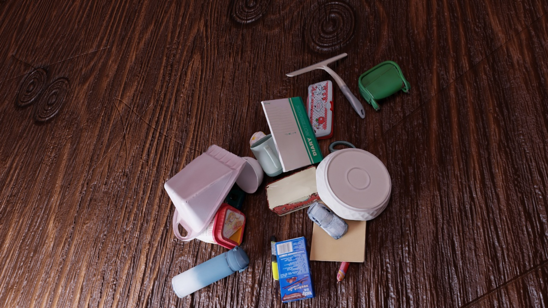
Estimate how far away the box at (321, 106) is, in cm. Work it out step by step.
Edge pixels: (320, 81), (320, 139)
Real span: about 17.9 cm
Apparent span = 139 - 81 = 58 px
Focal length: about 390 px
Distance from the camera = focal length * real span / apparent span = 390 * 17.9 / 58 = 120.4 cm
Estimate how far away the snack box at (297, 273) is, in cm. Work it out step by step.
Edge pixels: (288, 239), (298, 300)
Real span: about 16.3 cm
Apparent span = sqrt((298 - 288)^2 + (300 - 239)^2) = 62 px
Distance from the camera = focal length * real span / apparent span = 390 * 16.3 / 62 = 102.5 cm
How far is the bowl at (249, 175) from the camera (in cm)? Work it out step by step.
Edge pixels: (249, 156), (250, 193)
Real span: about 11.1 cm
Apparent span = sqrt((250 - 249)^2 + (193 - 156)^2) = 37 px
Distance from the camera = focal length * real span / apparent span = 390 * 11.1 / 37 = 117.0 cm
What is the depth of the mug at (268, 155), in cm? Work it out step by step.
Edge pixels: (260, 138), (275, 176)
Real span: about 11.8 cm
Apparent span = sqrt((275 - 260)^2 + (176 - 138)^2) = 41 px
Distance from the camera = focal length * real span / apparent span = 390 * 11.8 / 41 = 112.2 cm
